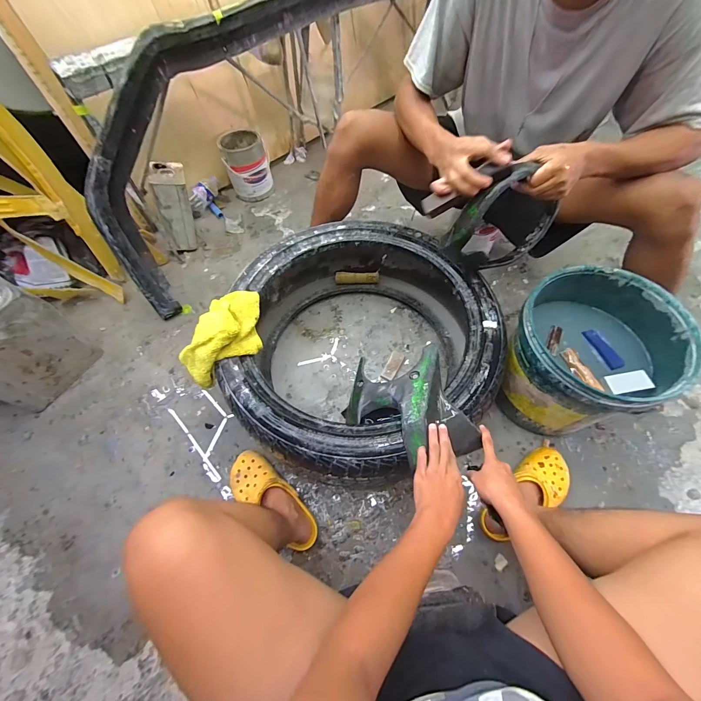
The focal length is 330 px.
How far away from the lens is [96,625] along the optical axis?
0.691 m

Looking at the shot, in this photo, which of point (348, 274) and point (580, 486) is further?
point (348, 274)

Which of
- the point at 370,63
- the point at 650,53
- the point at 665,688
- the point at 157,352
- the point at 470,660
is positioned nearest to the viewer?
the point at 665,688

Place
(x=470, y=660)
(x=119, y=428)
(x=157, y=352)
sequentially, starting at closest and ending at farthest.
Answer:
(x=470, y=660), (x=119, y=428), (x=157, y=352)

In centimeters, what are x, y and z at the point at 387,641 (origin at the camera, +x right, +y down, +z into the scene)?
(3.8, 29.6, 33.2)

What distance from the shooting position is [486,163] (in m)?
0.588

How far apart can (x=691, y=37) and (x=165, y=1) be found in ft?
4.290

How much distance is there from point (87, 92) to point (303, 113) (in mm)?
736

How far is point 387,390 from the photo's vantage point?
0.664 m

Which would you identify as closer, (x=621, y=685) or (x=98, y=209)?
(x=621, y=685)

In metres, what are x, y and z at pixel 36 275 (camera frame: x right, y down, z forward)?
(-1.051, -0.251, 1.091)

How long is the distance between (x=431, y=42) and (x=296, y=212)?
0.767m

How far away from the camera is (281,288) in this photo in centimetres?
106.0

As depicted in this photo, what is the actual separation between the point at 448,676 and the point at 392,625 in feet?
0.347

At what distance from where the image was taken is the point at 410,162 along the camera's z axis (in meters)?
0.858

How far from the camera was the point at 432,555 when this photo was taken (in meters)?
0.426

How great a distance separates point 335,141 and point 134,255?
656 millimetres

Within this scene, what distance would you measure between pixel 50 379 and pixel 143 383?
25.7 cm

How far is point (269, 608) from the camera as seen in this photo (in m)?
0.369

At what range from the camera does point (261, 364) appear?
938mm

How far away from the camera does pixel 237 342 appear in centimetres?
70.8

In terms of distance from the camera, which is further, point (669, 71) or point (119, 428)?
point (119, 428)

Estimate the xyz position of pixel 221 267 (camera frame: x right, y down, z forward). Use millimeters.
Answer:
(-490, -318, 1243)
